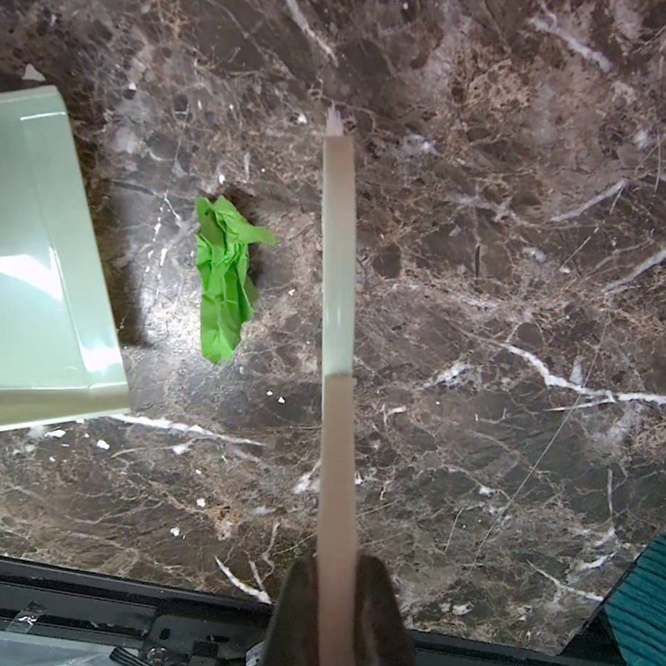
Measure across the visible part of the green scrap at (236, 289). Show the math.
Actual span ≈ 6.5 cm
Opposite edges: (236, 208), (236, 347)
Span in pixels = 347 - 208 = 139 px
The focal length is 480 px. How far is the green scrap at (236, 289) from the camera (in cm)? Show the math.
Depth = focal length * actual span / span in pixels = 480 * 6.5 / 139 = 22.4 cm
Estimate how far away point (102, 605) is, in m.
0.316
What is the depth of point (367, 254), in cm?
24.9
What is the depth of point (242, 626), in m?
0.334
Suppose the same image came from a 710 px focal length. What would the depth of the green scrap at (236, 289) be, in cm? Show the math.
Depth = focal length * actual span / span in pixels = 710 * 6.5 / 139 = 33.2 cm
